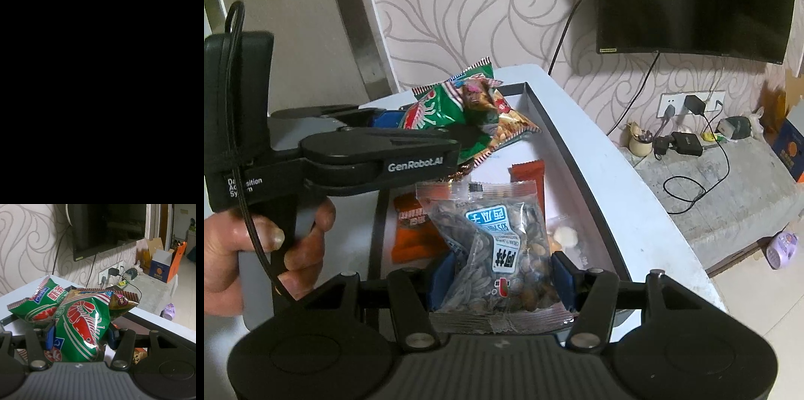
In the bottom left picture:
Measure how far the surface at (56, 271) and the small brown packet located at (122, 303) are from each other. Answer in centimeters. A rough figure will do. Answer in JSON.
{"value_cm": 53}
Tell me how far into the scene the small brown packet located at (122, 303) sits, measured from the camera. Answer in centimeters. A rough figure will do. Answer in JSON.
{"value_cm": 14}
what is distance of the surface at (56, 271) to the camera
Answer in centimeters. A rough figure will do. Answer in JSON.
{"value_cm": 60}
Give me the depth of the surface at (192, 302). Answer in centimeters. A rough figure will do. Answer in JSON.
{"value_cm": 180}
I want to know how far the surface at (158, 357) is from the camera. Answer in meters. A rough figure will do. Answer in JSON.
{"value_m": 0.07}
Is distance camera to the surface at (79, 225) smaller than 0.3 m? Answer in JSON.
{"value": false}
